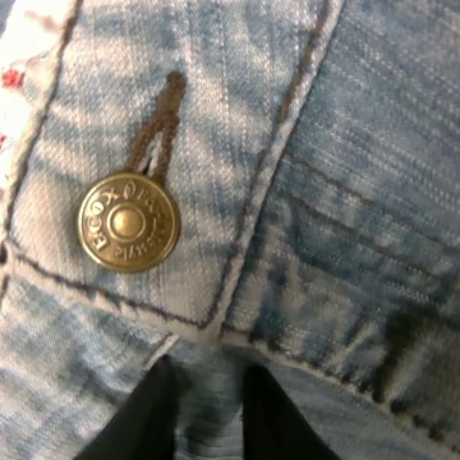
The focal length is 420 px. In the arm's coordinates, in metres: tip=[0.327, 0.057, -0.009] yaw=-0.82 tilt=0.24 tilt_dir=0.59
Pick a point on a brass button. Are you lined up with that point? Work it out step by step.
Brass button: at (129, 212)
Spot straight below the gripper: (207, 376)
Gap right in the image ≈ -0.017 m
Gap up in the image ≈ 0.038 m
Image right, in the arm's axes = (cos(yaw), sin(yaw)) = (cos(-0.82), sin(-0.82)) = (0.682, -0.731)
Image up, in the arm's axes = (-sin(yaw), cos(yaw)) = (0.731, 0.682)
Move = gap right × image right + gap up × image up = -0.017 × (0.682, -0.731) + 0.038 × (0.731, 0.682) = (0.016, 0.038) m
New position = tip + move = (0.327, 0.057) + (0.016, 0.038) = (0.343, 0.095) m
Length of the move = √(0.016² + 0.038²) = 0.041 m
Lined up (within 0.02 m)? 0.041 ≥ 0.02, so no
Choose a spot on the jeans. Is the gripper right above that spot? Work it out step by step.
Jeans: at (391, 263)
Spot straight below the gripper: (207, 376)
Gap right in the image ≈ 0.041 m
Gap up in the image ≈ 0.026 m
Image right, in the arm's axes = (cos(yaw), sin(yaw)) = (cos(-0.82), sin(-0.82)) = (0.682, -0.731)
Image up, in the arm's axes = (-sin(yaw), cos(yaw)) = (0.731, 0.682)
Move = gap right × image right + gap up × image up = 0.041 × (0.682, -0.731) + 0.026 × (0.731, 0.682) = (0.047, -0.012) m
New position = tip + move = (0.327, 0.057) + (0.047, -0.012) = (0.374, 0.045) m
Length of the move = √(0.047² + (-0.012)²) = 0.049 m
Lined up (within 0.02 m)? 0.049 ≥ 0.02, so no
